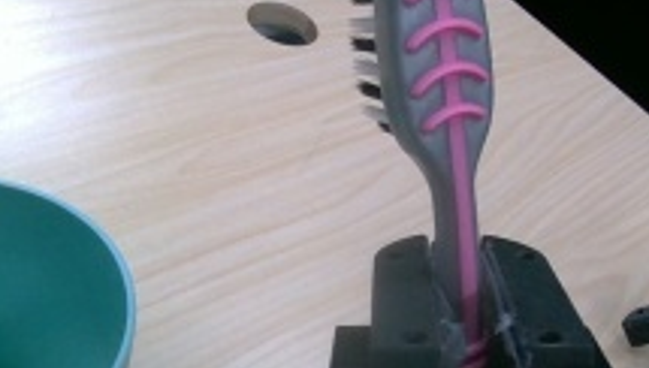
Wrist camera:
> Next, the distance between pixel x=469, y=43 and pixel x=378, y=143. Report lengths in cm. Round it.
approx. 32cm
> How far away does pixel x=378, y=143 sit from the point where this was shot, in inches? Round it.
approx. 16in
